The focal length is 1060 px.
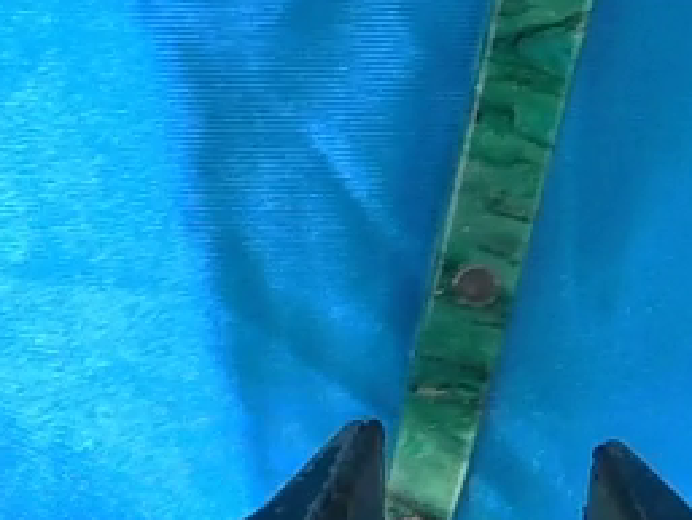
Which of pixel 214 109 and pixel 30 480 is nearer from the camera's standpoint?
pixel 214 109

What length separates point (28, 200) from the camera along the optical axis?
0.148 m

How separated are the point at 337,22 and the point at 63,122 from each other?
0.038m

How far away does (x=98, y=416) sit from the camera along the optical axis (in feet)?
0.540

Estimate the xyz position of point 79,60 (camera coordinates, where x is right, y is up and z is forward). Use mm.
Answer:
(-33, 24, 138)

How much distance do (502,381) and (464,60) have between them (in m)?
0.050

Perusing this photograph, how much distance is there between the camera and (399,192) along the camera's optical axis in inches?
5.62

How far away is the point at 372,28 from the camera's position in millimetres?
132

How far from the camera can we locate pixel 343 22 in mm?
132

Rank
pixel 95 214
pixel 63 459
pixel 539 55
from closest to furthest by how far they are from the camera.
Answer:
pixel 539 55, pixel 95 214, pixel 63 459

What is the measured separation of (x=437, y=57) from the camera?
133mm

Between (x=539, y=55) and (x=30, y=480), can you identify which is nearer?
(x=539, y=55)

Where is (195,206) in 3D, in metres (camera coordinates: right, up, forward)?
(-0.020, 0.007, 0.147)

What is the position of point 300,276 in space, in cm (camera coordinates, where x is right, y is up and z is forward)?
(-0.6, -0.2, 15.0)

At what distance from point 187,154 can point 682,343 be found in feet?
0.246

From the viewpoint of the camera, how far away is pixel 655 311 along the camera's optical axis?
148mm

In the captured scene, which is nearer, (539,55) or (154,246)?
(539,55)

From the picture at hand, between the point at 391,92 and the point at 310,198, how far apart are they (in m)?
0.019

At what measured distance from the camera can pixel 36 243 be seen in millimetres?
151

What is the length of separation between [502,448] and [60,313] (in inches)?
2.70

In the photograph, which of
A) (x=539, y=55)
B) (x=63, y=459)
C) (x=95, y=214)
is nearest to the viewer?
(x=539, y=55)

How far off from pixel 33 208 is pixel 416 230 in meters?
0.051

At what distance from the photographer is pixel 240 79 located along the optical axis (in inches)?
5.40
